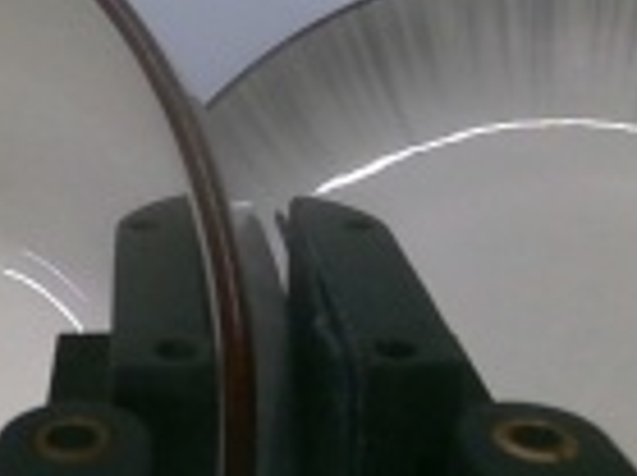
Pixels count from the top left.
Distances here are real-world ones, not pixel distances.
### If I drew a straight line from the spot at 286,112 to the spot at 565,167, how long would it be?
60 millimetres.

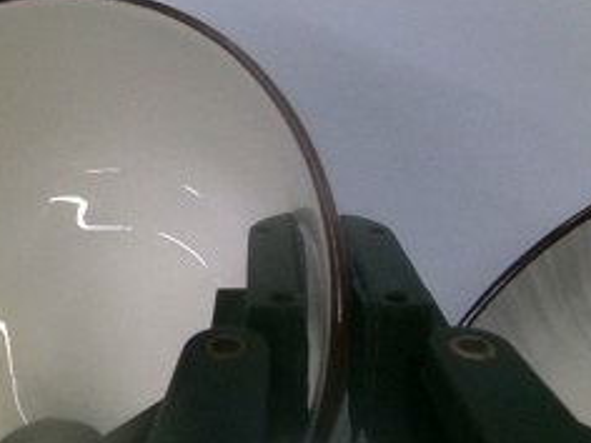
### If I drew a straight line from the spot at 63,356 to the spot at 384,274, how long would it be?
92 millimetres.

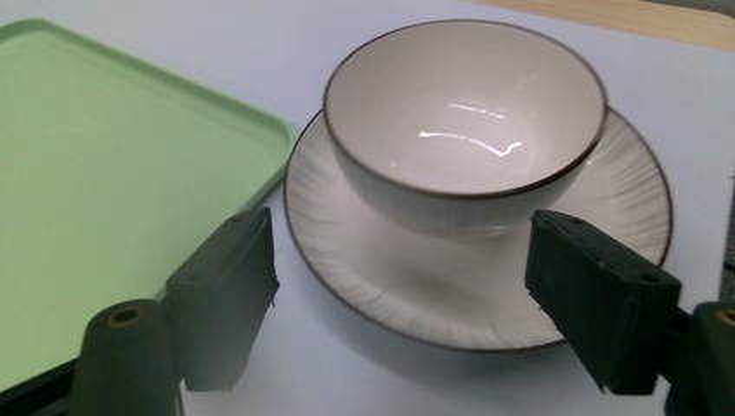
### If I drew a straight line from the spot at 425,302 to the spot at 465,382, how long would it be?
37 millimetres.

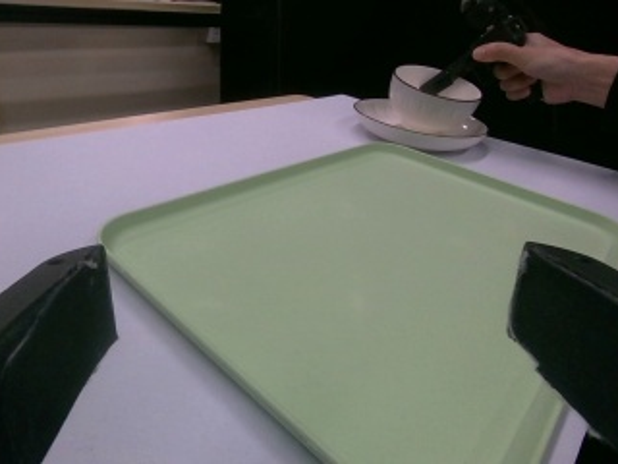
### If I drew a straight line from the spot at 429,151 to the spot at 41,18, how long would it be?
1152 millimetres.

